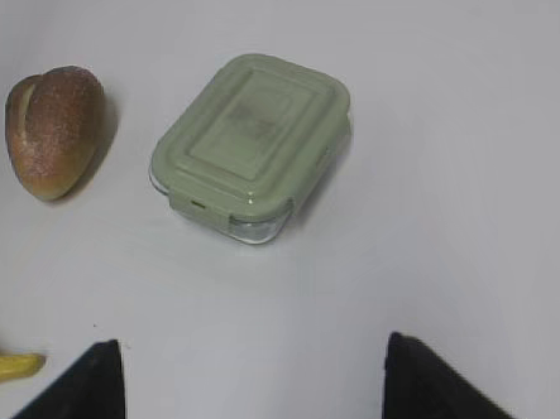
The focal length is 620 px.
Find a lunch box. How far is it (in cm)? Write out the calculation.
Location: (249, 139)
Edge pixels: (194, 100), (315, 188)
Apparent span = sqrt((315 - 194)**2 + (188 - 100)**2) = 150 px
Real span ~ 10.6 cm
Distance from the camera = focal length * real span / apparent span = 620 * 10.6 / 150 = 43.8 cm
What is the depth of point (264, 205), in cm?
38.4
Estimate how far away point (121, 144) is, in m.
0.49
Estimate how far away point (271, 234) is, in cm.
41.3
